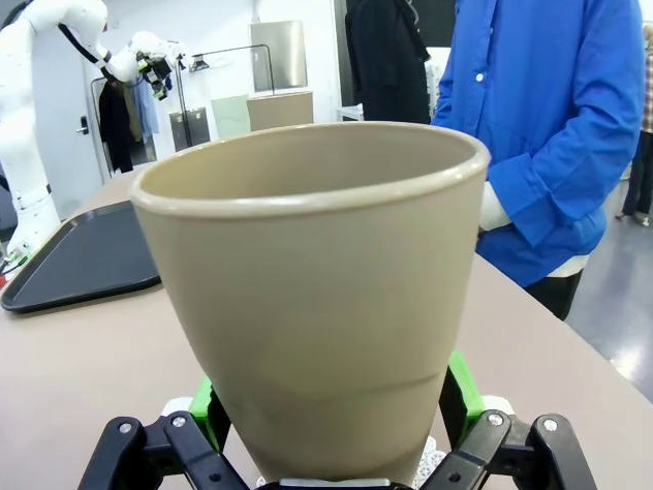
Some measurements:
Query: Is it the case that the cup at [313, 297] lies farther from the camera than the spot at pixel [74, 97]? Yes or no?
Result: no
Query: The spot at pixel [201, 49] is it farther from camera than the spot at pixel [464, 425]? Yes or no?
Result: yes
Query: Estimate, in the real 3D scene, the distance from the cup at [313, 297] to the spot at pixel [426, 387].
Result: 1.7 inches
